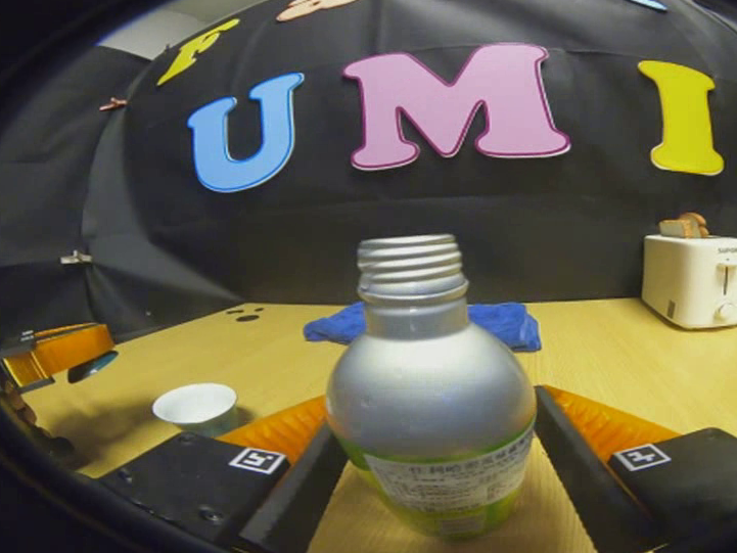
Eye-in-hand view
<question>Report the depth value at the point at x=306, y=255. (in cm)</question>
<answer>70.4 centimetres.</answer>
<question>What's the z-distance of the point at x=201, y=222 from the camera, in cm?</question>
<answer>74.1 centimetres.</answer>
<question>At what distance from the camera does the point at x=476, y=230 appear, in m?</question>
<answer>0.566 metres.</answer>
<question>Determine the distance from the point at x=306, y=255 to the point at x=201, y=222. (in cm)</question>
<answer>30.0 centimetres.</answer>
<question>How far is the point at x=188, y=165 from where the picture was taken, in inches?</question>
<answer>27.8 inches.</answer>
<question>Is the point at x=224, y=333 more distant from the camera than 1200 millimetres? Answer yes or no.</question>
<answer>No.</answer>
